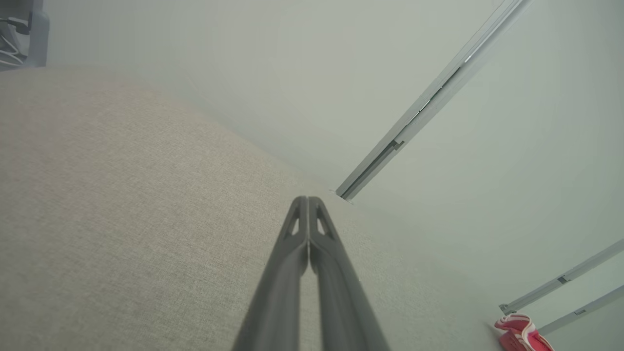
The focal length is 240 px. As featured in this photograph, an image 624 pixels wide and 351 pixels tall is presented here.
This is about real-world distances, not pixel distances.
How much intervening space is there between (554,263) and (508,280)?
18.9cm

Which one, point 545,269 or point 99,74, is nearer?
point 99,74

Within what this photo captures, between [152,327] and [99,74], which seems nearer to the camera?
[152,327]

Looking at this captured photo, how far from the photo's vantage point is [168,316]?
16.7 cm

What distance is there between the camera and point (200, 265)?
20.6 cm

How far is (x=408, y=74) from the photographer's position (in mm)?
637

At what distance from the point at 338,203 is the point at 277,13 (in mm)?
489

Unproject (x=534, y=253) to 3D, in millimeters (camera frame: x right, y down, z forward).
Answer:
(896, 271, 927)

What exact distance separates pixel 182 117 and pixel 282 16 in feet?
1.30

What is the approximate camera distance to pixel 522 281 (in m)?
1.01

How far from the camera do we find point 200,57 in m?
0.62

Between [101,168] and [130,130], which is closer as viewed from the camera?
[101,168]

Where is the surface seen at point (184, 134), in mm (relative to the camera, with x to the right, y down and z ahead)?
(-181, -75, 335)

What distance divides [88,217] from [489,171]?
0.96 metres

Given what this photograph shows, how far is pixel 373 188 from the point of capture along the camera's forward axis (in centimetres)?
82.0

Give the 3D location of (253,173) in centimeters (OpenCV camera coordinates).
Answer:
(-8.9, -2.0, 36.1)

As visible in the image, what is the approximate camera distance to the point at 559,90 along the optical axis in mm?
634

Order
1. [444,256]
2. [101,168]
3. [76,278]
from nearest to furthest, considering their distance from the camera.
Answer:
[76,278], [101,168], [444,256]

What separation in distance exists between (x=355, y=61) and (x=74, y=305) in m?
0.68

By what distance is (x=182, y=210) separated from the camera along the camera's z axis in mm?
235

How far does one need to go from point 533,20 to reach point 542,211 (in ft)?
2.09

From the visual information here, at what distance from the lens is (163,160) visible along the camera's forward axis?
10.65 inches

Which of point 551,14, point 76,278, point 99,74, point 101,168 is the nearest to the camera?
point 76,278
